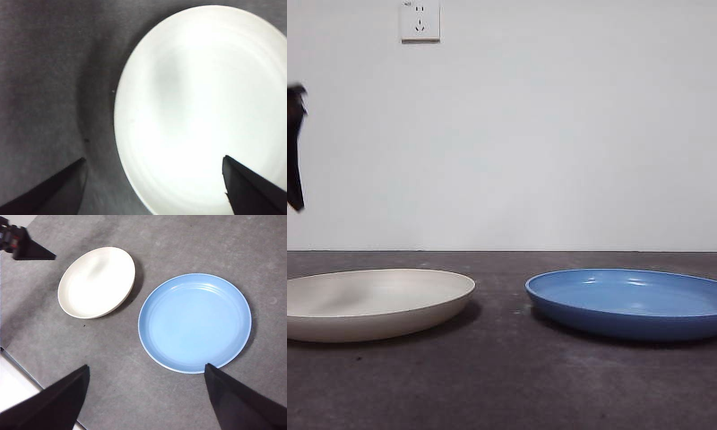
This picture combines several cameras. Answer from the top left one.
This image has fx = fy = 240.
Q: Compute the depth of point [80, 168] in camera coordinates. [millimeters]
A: 113
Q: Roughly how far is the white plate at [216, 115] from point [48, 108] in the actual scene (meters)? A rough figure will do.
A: 0.15
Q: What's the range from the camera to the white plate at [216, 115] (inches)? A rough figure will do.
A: 9
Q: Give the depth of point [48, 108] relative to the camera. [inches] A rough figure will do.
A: 8
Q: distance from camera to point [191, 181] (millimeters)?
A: 220
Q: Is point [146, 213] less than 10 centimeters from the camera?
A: no
